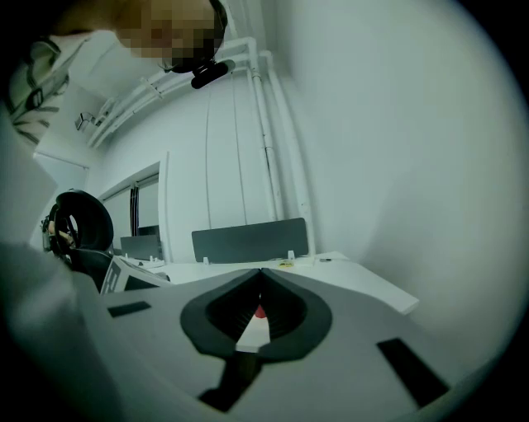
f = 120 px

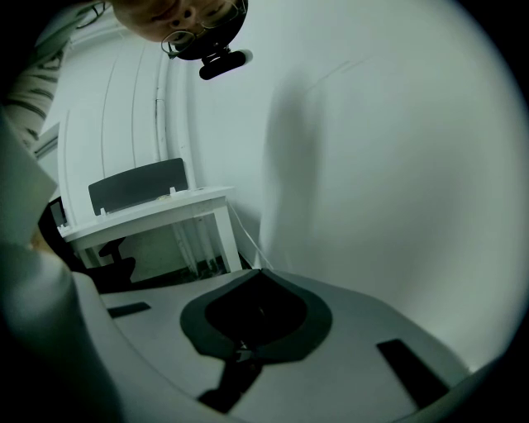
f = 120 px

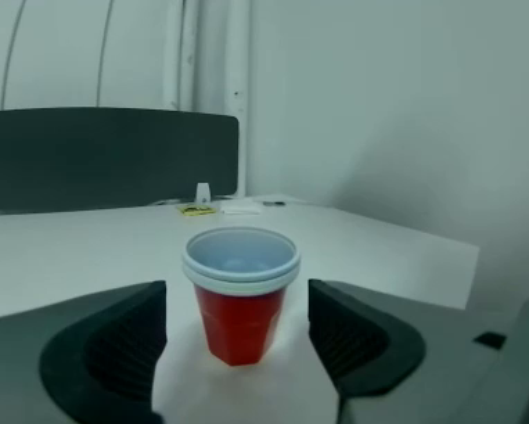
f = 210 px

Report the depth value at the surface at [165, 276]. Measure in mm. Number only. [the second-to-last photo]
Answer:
893
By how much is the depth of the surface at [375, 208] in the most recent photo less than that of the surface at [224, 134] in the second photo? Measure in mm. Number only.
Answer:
158
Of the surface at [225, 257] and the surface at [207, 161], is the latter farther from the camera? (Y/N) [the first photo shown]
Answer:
Y
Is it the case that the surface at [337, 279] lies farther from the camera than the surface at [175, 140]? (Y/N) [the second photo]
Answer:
N
